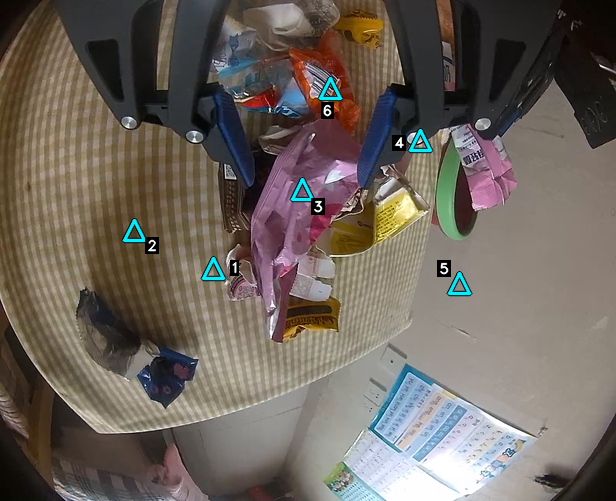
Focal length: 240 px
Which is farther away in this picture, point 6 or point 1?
point 1

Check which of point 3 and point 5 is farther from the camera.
point 5

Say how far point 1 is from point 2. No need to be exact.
approximately 3 inches

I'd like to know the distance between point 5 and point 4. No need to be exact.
approximately 25 inches

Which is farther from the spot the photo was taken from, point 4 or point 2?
point 2

